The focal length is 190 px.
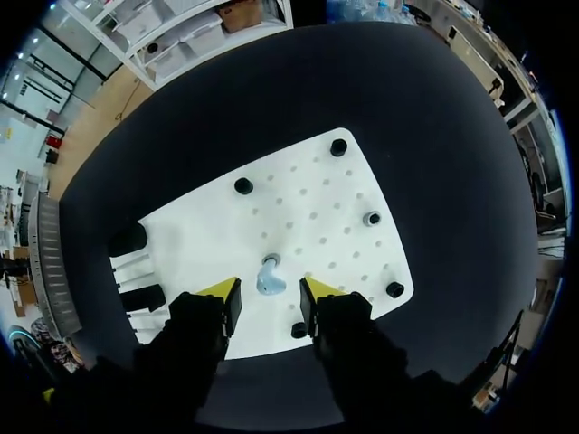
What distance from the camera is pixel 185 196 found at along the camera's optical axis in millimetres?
157

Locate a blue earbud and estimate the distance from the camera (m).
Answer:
(270, 283), 0.108 m

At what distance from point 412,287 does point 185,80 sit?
1.120ft

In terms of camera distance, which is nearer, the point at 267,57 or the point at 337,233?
the point at 337,233

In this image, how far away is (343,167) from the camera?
14.2 centimetres

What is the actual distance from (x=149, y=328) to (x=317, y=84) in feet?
1.037

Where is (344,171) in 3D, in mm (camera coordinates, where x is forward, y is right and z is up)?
(141, 51, 31)

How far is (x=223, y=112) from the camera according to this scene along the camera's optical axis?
0.554 ft

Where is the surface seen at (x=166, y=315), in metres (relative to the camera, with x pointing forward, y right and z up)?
(0.146, -0.110, -0.103)

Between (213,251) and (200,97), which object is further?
(200,97)

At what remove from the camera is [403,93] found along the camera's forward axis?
0.147m

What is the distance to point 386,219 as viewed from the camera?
0.132m

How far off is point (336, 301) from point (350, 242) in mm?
58

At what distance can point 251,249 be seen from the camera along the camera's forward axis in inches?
5.63

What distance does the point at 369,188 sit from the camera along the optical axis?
0.137 m

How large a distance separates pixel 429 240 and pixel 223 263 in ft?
0.585

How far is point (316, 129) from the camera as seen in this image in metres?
0.154
